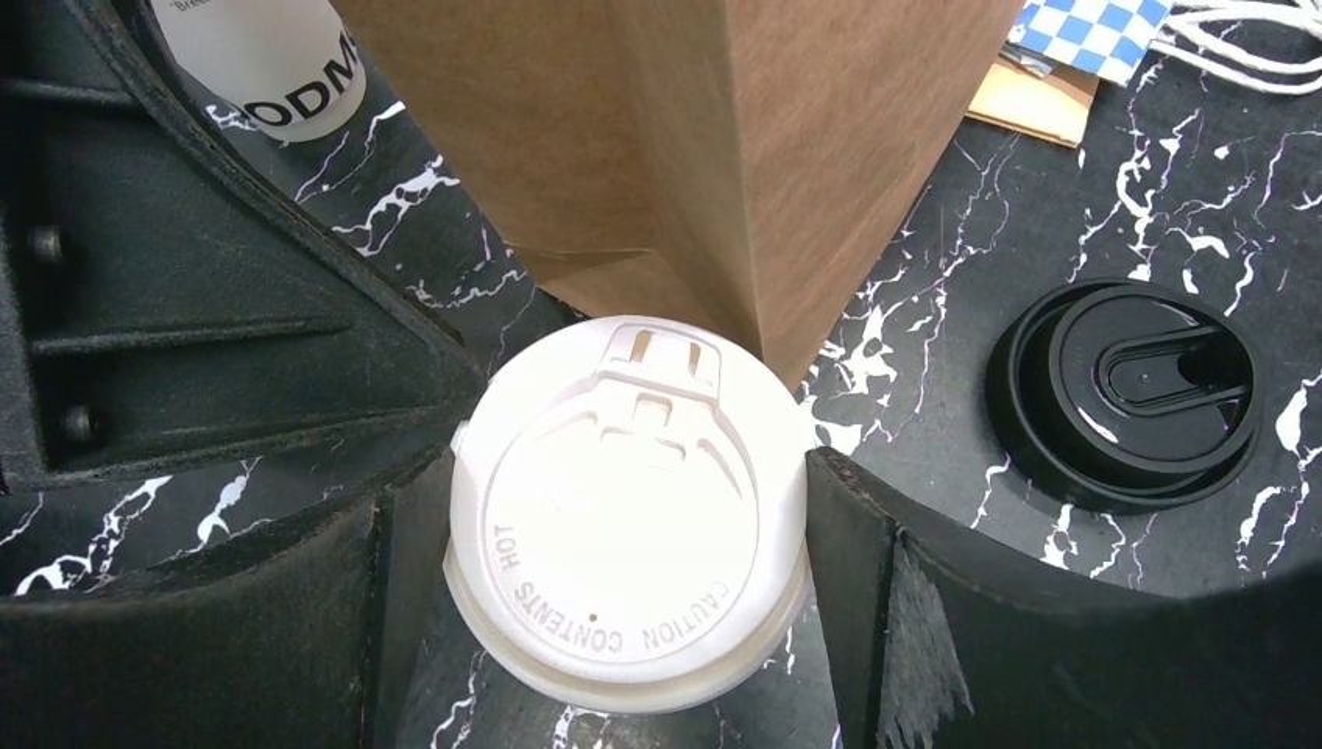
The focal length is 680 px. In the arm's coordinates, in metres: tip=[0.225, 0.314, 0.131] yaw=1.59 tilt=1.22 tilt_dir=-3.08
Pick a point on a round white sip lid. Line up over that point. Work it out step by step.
Round white sip lid: pixel (625, 557)
Spot straight below the gripper: (626, 461)
Offset right in the picture ≈ 0.002 m
Offset up in the picture ≈ -0.021 m
Picture right, in the arm's axes = (cos(yaw), sin(yaw)) = (cos(1.59), sin(1.59)) = (-0.019, 1.000)
Picture up, in the arm's axes = (-sin(yaw), cos(yaw)) = (-1.000, -0.019)
Move = offset right × picture right + offset up × picture up = 0.002 × (-0.019, 1.000) + (-0.021) × (-1.000, -0.019) = (0.021, 0.002) m
Target = tip + move = (0.225, 0.314) + (0.021, 0.002) = (0.246, 0.316) m
Distance to move = √(0.021² + 0.002²) = 0.021 m
Lined up to begin with (within 0.02 m)? 0.021 ≥ 0.02, so no
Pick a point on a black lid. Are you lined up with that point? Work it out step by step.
Black lid: pixel (1121, 370)
Spot straight below the gripper: (626, 461)
Offset right in the picture ≈ 0.164 m
Offset up in the picture ≈ 0.050 m
Picture right, in the arm's axes = (cos(yaw), sin(yaw)) = (cos(1.59), sin(1.59)) = (-0.019, 1.000)
Picture up, in the arm's axes = (-sin(yaw), cos(yaw)) = (-1.000, -0.019)
Move = offset right × picture right + offset up × picture up = 0.164 × (-0.019, 1.000) + 0.050 × (-1.000, -0.019) = (-0.053, 0.163) m
Target = tip + move = (0.225, 0.314) + (-0.053, 0.163) = (0.172, 0.477) m
Distance to move = √((-0.053)² + 0.163²) = 0.171 m
Lined up (within 0.02 m)? 0.171 ≥ 0.02, so no
